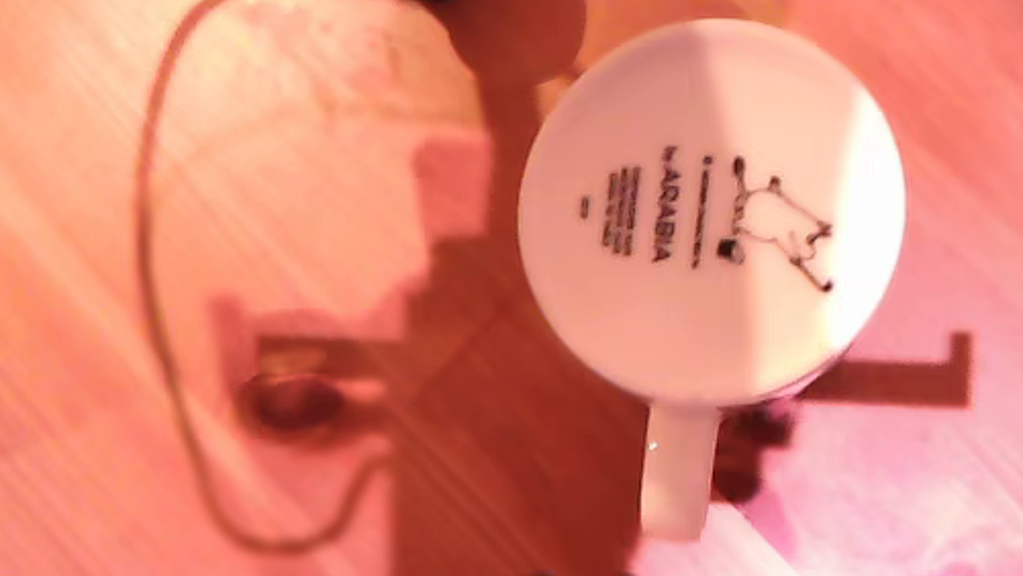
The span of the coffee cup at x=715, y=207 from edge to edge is 0.07 m.
